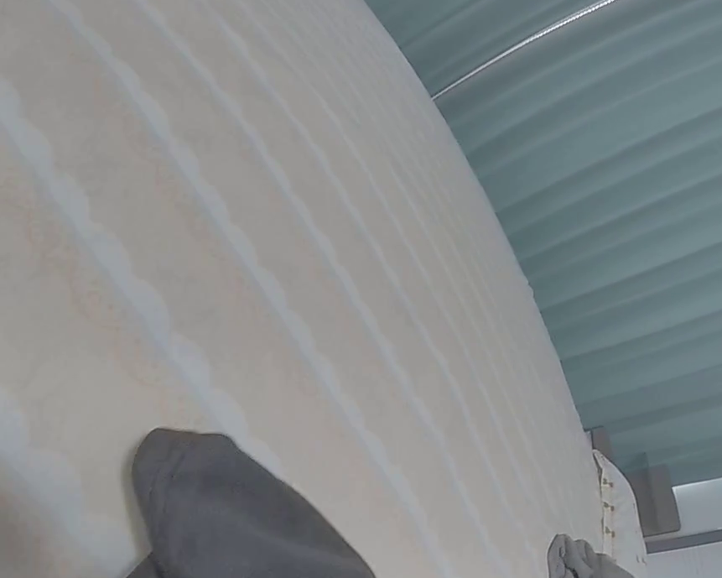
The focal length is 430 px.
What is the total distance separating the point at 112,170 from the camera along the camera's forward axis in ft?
0.585

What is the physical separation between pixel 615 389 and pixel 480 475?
1443 millimetres

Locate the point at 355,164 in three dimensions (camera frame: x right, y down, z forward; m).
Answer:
(-0.003, -0.117, 0.421)

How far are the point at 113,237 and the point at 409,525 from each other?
23.3 centimetres

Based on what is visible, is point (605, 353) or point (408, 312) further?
point (605, 353)

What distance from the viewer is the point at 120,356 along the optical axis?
140 mm

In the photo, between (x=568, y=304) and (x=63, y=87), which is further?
(x=568, y=304)

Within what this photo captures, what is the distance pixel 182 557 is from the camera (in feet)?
0.372

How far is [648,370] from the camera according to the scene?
1.469 m

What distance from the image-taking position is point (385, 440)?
263 millimetres

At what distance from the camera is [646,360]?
4.790ft

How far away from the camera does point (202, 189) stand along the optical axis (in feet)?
0.728

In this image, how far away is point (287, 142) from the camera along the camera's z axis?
327 mm

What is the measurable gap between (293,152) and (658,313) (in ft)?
4.972

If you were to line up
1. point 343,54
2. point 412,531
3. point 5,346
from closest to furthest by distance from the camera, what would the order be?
point 5,346
point 412,531
point 343,54

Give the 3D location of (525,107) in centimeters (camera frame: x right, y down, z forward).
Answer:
(51.0, -57.2, 136.2)

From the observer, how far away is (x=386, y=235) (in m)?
0.406

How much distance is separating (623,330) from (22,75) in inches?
66.63

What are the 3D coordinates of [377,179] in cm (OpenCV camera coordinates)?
(1.8, -10.9, 45.4)

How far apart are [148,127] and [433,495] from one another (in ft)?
0.954

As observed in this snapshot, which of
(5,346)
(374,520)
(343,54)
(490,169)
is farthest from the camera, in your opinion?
(490,169)

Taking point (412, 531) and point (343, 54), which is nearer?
point (412, 531)

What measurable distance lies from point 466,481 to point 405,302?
0.160 metres
